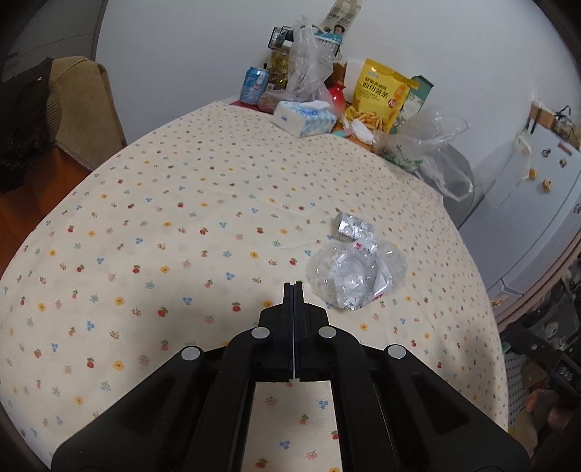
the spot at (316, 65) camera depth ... 20.0 in
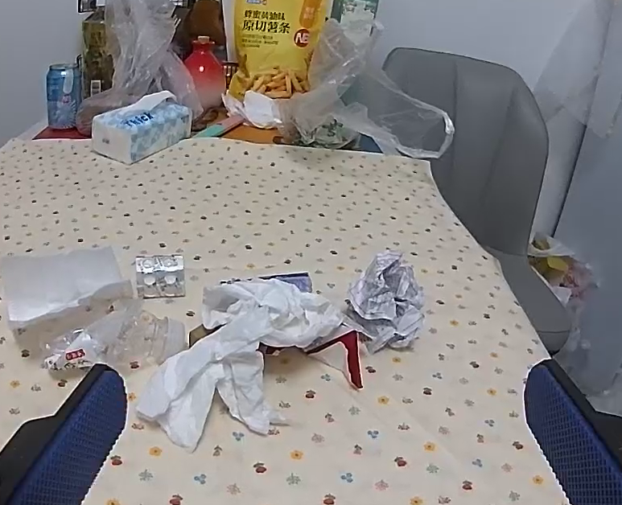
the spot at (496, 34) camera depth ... 45.6 in
